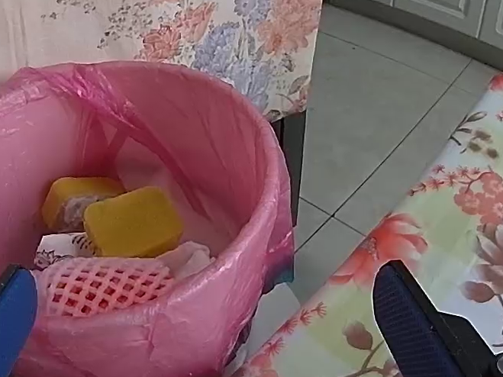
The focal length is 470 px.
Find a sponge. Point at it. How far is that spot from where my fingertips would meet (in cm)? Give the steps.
Where the fingertips would meet: at (209, 276), depth ≈ 12.9 cm
Sponge: at (140, 222), depth ≈ 33.8 cm
Ahead = object depth − fingertip depth = 33.8 − 12.9 = 20.9 cm
Right of the fingertips ≈ -4.8 cm
Down from the fingertips ≈ 1.9 cm
Distance = √(ahead² + right² + down²) = √(20.9² + (-4.8)² + 1.9²) = 21.5 cm
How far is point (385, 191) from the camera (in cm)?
115.2
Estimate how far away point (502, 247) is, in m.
0.29
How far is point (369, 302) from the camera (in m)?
0.27
